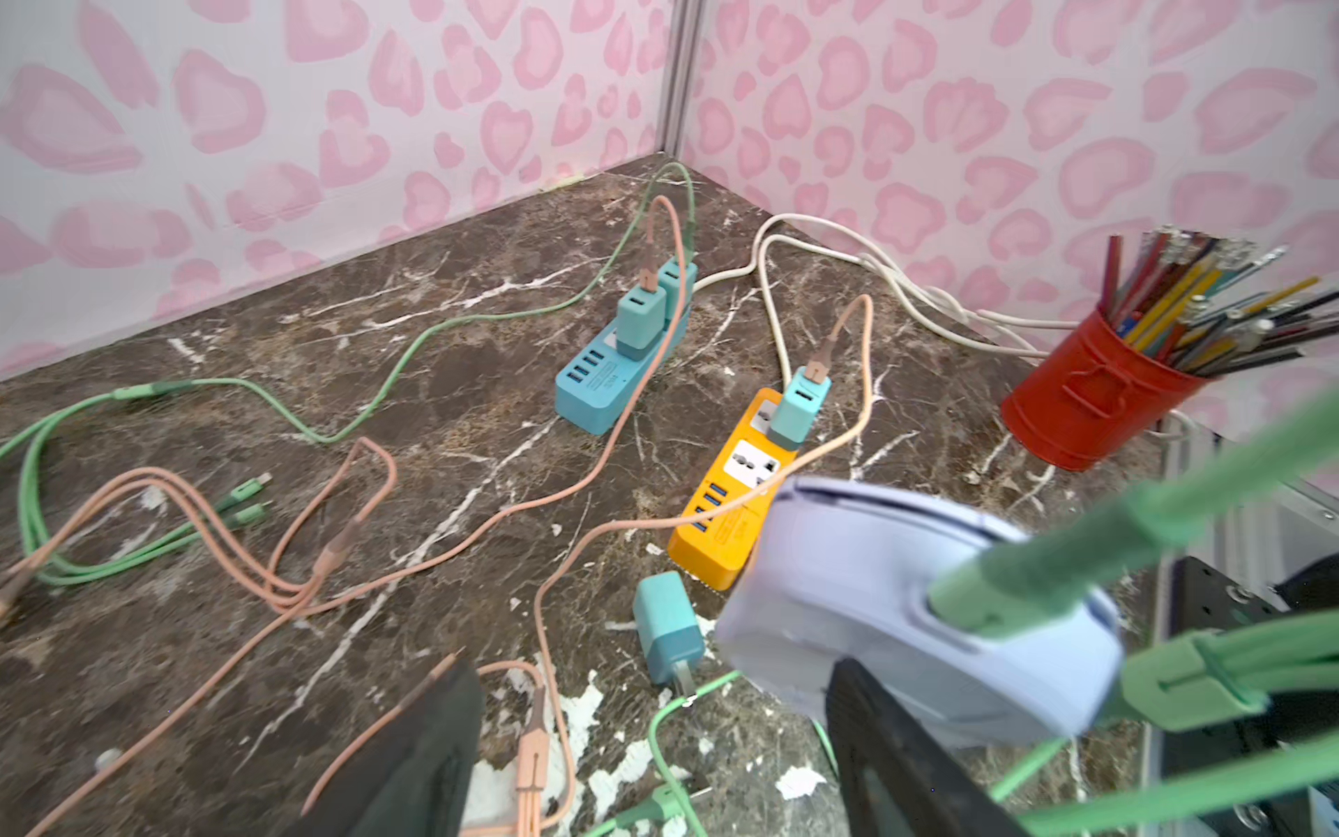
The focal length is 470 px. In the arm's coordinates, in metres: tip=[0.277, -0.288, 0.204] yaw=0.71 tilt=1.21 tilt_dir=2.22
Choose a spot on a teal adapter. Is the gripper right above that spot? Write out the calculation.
Teal adapter: at (662, 608)
Where the gripper would land: (593, 796)
Gap right in the image ≈ 0.028 m
Gap up in the image ≈ 0.074 m
Image right, in the arm's axes = (cos(yaw), sin(yaw)) = (cos(0.71), sin(0.71)) = (0.758, 0.652)
Image up, in the arm's axes = (-sin(yaw), cos(yaw)) = (-0.652, 0.758)
Move = gap right · image right + gap up · image up = 0.028 · (0.758, 0.652) + 0.074 · (-0.652, 0.758) = (-0.027, 0.074) m
Goal = tip + move = (0.277, -0.288) + (-0.027, 0.074) = (0.250, -0.214) m
Length of the move = √((-0.027)² + 0.074²) = 0.079 m
Lined up (within 0.02 m)? 0.079 ≥ 0.02, so no
